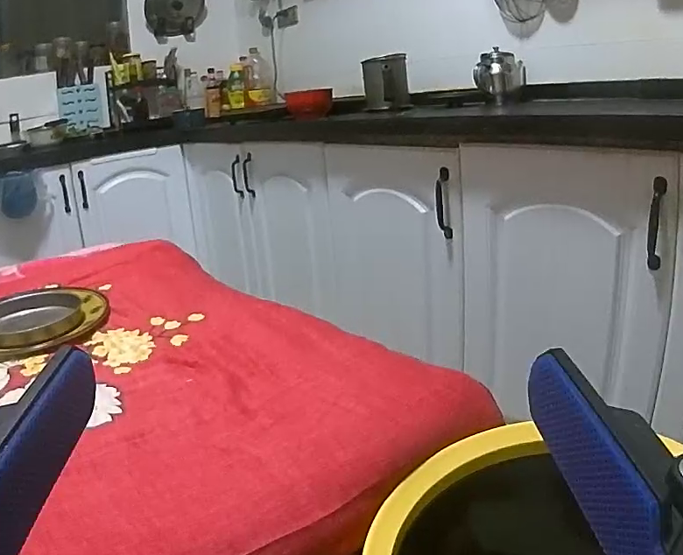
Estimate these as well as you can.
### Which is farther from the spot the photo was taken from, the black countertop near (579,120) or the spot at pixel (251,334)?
Looks like the black countertop near (579,120).

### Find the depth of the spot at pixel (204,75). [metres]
2.26 metres or so.

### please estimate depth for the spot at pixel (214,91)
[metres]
The depth is 2.23 metres.

